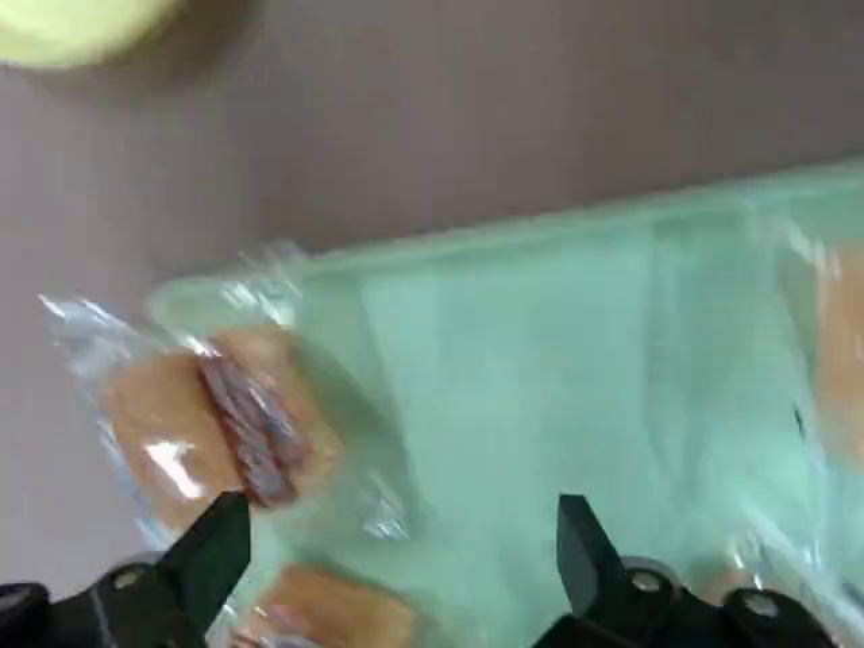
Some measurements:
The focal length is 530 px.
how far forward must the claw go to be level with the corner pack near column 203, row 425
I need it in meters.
0.049 meters
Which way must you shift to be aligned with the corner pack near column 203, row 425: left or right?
left
